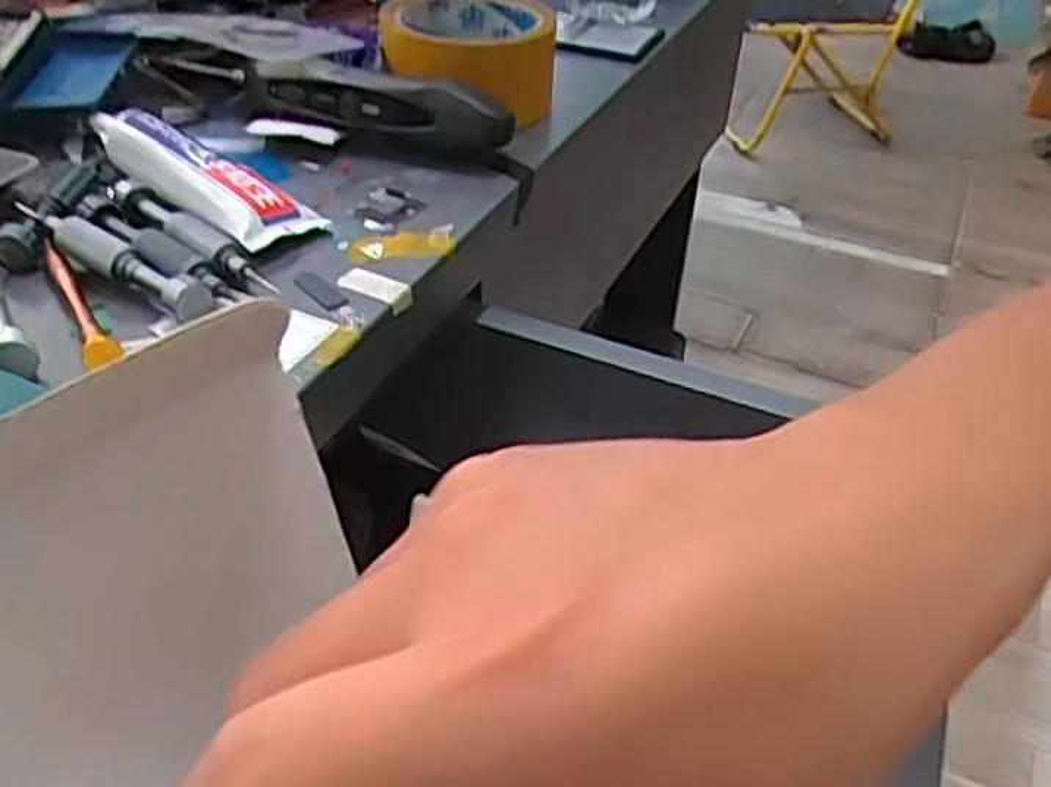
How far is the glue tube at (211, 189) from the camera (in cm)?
44.1
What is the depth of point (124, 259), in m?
0.377
